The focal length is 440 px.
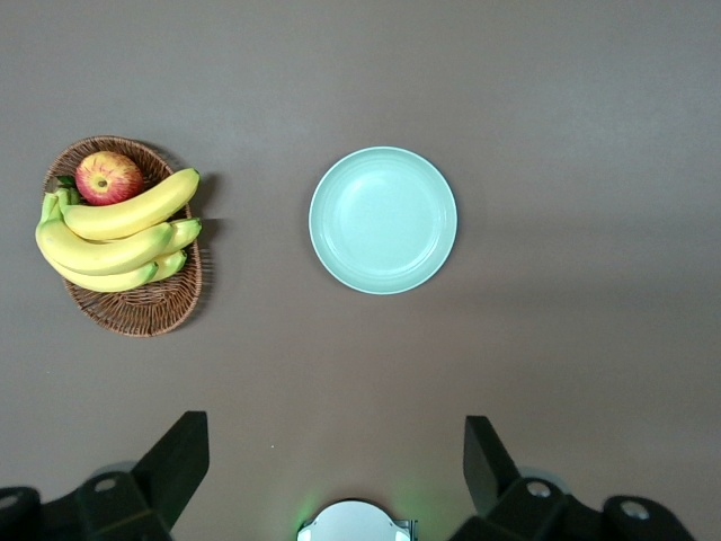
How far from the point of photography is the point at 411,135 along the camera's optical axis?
0.581 meters

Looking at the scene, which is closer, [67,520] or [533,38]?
[67,520]

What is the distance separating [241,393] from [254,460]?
12.1cm

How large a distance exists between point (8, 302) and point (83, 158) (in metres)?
0.271

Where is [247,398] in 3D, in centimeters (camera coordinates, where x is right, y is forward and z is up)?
(-18.3, 68.3, -19.3)

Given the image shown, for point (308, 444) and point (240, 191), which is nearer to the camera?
point (240, 191)

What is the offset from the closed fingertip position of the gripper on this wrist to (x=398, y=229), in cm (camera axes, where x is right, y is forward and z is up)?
(5.8, 44.3, 12.6)

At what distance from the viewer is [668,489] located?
2.278ft

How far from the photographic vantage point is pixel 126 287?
1.844 feet

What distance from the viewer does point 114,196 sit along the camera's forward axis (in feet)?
1.781

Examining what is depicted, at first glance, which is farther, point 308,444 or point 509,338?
point 308,444

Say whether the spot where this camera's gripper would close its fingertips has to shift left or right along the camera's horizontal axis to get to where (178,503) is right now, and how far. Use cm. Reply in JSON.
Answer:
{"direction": "left", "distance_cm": 4.5}

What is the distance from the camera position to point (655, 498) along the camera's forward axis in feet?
2.292

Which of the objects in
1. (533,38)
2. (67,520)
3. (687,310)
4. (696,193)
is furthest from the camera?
(687,310)

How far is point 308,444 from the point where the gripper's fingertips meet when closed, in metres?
0.580

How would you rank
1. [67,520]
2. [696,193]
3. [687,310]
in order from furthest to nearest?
[687,310]
[696,193]
[67,520]

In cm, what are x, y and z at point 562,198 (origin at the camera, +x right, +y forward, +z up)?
(27.2, 59.5, 10.4)

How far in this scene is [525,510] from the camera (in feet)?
0.318

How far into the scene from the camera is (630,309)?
62.8cm

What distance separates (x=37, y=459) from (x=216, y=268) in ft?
1.533

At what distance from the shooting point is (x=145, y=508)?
3.51 inches

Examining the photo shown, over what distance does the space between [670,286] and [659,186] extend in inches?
5.72

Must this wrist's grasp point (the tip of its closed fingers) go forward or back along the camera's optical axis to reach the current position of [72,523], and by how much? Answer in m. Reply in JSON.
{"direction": "back", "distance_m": 0.067}

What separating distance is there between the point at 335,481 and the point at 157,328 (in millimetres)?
374

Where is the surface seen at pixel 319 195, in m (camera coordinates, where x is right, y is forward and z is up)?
(-0.060, 0.585, 0.107)

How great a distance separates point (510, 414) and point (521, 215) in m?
0.305

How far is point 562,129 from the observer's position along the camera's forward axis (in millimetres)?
573
